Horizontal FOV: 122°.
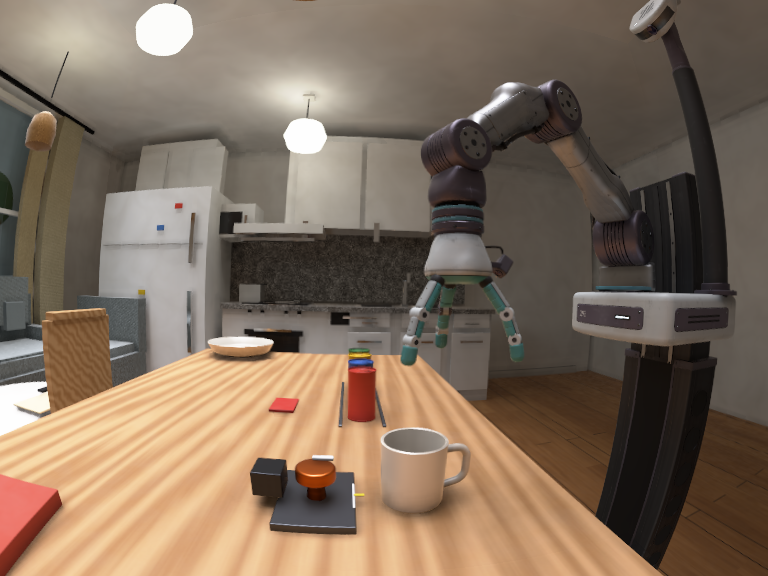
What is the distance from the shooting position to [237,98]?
2.69 metres

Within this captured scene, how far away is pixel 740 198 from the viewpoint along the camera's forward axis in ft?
6.55

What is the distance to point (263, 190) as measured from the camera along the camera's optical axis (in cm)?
400.9

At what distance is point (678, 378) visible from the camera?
528mm

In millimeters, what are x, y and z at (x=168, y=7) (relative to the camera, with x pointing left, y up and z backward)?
(1031, 1342, -1137)

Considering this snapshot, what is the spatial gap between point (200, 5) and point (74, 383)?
2.11m

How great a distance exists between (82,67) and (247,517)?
3225 mm

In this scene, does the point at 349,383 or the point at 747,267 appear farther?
the point at 747,267

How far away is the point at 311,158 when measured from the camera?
3.31 m

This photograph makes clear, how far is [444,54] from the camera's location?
84.04 inches

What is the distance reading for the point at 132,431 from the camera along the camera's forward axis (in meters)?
0.53

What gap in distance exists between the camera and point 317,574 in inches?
10.61

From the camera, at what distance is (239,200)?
3.98m

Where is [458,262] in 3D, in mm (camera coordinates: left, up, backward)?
(-76, 26, -362)

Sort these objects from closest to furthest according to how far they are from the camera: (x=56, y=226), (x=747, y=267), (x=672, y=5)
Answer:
(x=672, y=5), (x=747, y=267), (x=56, y=226)

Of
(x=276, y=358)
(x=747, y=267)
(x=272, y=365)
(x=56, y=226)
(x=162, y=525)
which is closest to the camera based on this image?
(x=162, y=525)

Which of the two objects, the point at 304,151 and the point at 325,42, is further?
the point at 304,151

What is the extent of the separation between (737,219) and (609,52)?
1.90 m

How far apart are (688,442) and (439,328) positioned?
602 mm

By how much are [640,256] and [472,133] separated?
1.363ft

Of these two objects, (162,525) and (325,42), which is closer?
(162,525)

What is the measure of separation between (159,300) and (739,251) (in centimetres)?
525.4

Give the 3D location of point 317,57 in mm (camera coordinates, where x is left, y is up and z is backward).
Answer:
(476, 1650, -2194)
